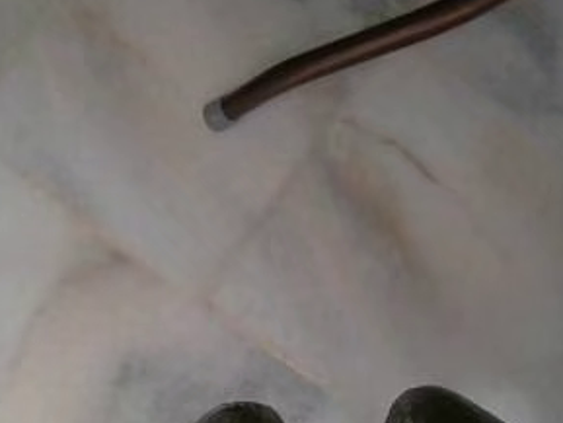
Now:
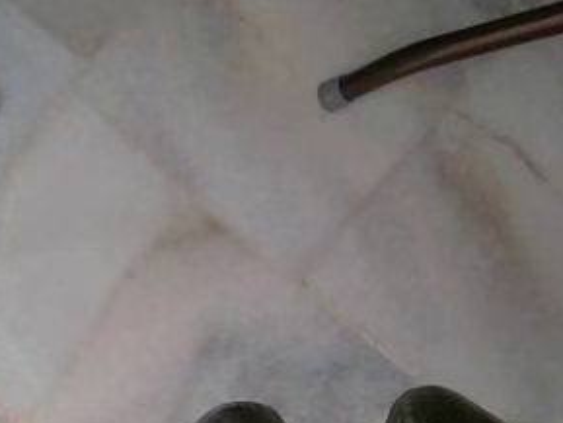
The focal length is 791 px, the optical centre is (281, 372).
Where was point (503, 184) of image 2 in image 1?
[395, 187]
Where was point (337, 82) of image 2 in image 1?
[221, 102]
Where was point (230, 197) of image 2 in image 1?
[130, 226]
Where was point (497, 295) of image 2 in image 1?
[398, 298]
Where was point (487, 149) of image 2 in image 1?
[376, 154]
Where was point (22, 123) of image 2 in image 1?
out of view
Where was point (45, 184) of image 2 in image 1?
out of view
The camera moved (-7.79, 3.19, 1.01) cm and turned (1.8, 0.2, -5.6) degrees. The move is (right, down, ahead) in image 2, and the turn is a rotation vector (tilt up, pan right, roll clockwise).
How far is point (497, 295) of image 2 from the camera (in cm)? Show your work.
Match in image 1: (398, 298)
Lens distortion: small
Without the rotation = (398, 298) rotated by (-1.8, -0.2, 5.6) degrees = (400, 335)
Shift in x = 400 − 497 = -97 px
Pixels from centre = 400 − 281 = 119 px
Depth = (focal length × move right − pixels from centre × move ahead) / shift = (791 × (-7.79) − 119 × 1.01) / (-97) = (-6161.89 − 120.19) / (-97) = -6282.08 / (-97) = 64.8 cm
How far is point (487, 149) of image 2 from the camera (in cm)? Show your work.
Match in image 1: (376, 154)
Lens distortion: small
Without the rotation = (376, 154) rotated by (-1.8, -0.2, 5.6) degrees = (392, 191)
Shift in x = 392 − 487 = -95 px
Pixels from centre = 392 − 281 = 111 px
Depth = (focal length × move right − pixels from centre × move ahead) / shift = (791 × (-7.79) − 111 × 1.01) / (-95) = (-6161.89 − 112.11) / (-95) = -6274 / (-95) = 66.0 cm
